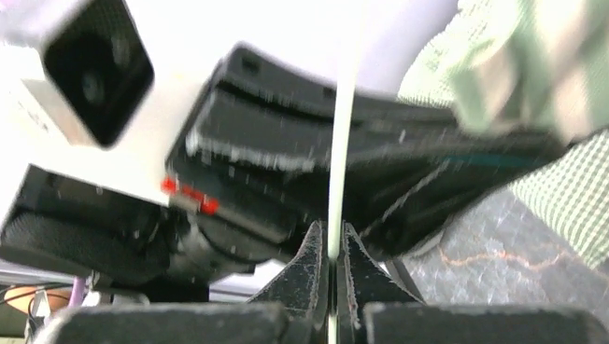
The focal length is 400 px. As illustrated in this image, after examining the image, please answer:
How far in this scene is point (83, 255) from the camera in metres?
0.188

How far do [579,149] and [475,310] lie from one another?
0.366 m

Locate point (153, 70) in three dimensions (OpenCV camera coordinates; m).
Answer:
(-0.056, -0.038, 0.157)

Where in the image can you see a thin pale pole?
[342, 145]

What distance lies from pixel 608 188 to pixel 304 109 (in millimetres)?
291

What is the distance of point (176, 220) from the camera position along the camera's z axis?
205 millimetres

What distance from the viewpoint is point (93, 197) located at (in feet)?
0.607

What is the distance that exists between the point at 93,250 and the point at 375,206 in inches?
5.07

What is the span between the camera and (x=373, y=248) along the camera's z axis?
0.167 metres

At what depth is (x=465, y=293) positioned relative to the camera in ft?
1.470

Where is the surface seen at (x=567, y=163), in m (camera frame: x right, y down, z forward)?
(0.228, -0.007, 0.328)

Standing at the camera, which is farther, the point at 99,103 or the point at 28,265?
the point at 28,265

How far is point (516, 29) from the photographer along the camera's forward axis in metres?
0.097

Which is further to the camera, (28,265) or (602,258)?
(602,258)

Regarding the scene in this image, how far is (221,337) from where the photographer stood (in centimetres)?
3.3

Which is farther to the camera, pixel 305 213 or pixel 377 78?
pixel 377 78

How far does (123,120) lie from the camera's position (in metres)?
0.145

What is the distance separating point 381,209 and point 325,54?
43.7cm
